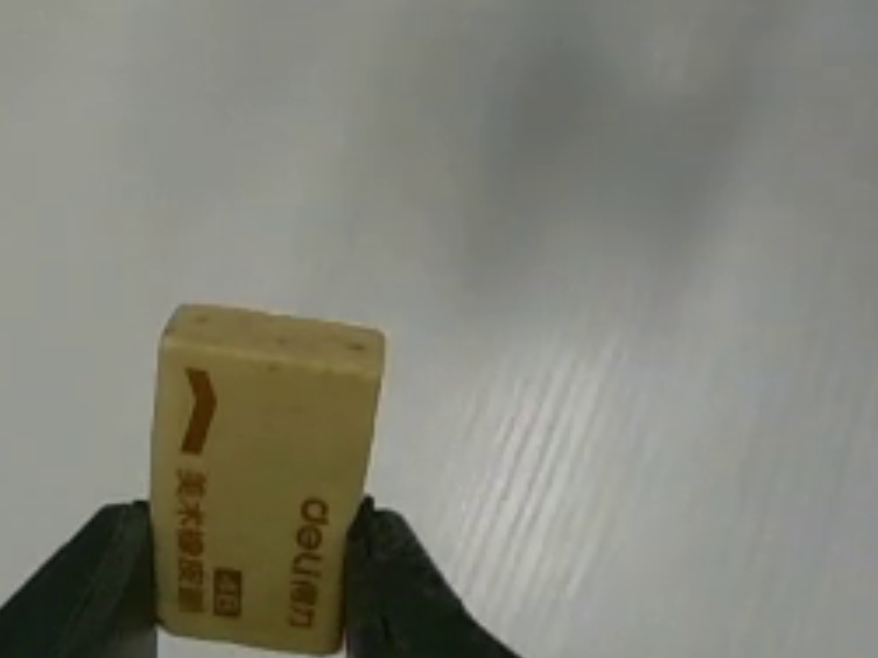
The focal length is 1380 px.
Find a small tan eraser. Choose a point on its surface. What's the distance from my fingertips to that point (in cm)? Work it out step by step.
Where the fingertips would meet: pixel (241, 547), depth ≈ 14.9 cm
Small tan eraser: pixel (264, 428), depth ≈ 13.6 cm
Ahead = object depth - fingertip depth = 13.6 - 14.9 = -1.3 cm
Right of the fingertips ≈ 0.3 cm
Down from the fingertips ≈ -1.3 cm
Total distance = sqrt(ahead^2 + right^2 + down^2) = sqrt((-1.3)^2 + 0.3^2 + (-1.3)^2) = 1.9 cm
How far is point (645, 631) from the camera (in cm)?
34.7
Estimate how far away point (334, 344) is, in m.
0.139
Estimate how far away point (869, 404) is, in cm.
35.5
